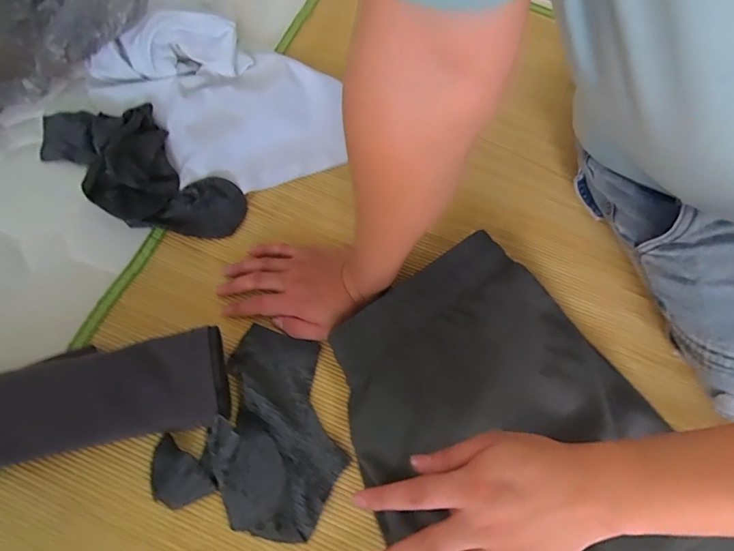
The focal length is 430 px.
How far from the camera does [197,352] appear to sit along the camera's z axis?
39.1 cm

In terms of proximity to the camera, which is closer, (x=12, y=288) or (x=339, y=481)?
(x=339, y=481)

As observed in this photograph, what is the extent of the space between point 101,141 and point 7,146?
0.526 feet

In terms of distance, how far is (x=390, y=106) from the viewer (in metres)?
0.242

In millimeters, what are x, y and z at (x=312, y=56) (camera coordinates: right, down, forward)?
(-75, -298, 588)

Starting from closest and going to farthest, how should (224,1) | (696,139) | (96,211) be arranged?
(696,139)
(96,211)
(224,1)

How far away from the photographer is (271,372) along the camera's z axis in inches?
16.54

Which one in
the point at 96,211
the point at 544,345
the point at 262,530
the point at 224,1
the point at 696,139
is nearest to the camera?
the point at 696,139

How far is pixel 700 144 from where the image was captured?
264mm

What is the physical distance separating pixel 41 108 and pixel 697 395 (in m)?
0.825

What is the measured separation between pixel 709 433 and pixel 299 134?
46.7cm

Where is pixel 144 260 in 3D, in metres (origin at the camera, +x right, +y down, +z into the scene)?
(-0.243, -0.016, 0.474)

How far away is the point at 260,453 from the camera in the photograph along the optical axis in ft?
1.240

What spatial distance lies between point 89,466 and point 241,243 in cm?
25.4

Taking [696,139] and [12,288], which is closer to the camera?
[696,139]

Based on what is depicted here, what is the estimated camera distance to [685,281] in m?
0.396

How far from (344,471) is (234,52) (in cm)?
51.1

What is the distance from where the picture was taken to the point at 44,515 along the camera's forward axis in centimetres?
37.1

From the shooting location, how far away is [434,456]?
0.318 meters

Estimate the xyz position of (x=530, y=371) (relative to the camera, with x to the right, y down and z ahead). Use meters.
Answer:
(0.151, 0.089, 0.401)

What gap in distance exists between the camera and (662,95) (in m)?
0.249

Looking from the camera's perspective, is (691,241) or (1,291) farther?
(1,291)
